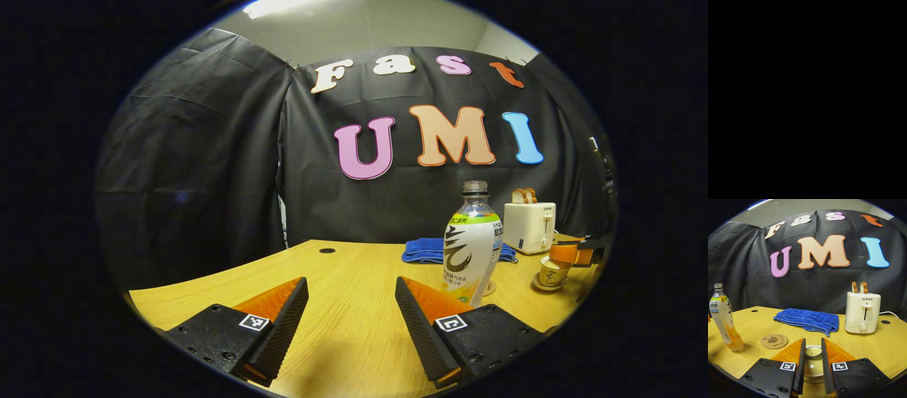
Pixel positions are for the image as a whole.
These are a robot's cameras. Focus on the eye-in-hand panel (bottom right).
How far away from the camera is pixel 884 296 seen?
16.52 inches

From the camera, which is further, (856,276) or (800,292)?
(800,292)

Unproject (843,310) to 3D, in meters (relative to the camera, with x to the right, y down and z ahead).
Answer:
(0.254, 0.093, 0.577)

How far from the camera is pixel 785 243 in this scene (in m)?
0.672

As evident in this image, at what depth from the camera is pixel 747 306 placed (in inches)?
34.13

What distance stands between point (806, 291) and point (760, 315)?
40.6cm

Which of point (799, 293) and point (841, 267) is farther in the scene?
point (799, 293)

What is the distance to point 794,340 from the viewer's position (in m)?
0.267

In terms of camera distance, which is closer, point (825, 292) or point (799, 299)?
point (825, 292)

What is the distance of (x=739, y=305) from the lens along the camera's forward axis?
78.8 centimetres

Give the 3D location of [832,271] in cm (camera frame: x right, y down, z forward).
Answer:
(17.1, -21.4, 57.1)

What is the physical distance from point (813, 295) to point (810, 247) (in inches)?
16.70

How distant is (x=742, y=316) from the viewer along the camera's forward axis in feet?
1.622

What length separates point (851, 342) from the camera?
9.27 inches

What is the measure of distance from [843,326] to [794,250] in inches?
28.46

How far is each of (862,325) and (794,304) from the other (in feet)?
1.948

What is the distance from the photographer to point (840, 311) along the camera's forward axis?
1.931 ft

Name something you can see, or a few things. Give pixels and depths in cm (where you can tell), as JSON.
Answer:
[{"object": "uncapped water bottle", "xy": [723, 317]}, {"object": "toaster", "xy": [862, 312], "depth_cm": 26.2}, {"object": "teacup lid", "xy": [813, 351], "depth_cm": 10.6}, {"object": "coaster", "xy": [774, 341], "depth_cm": 24.9}]
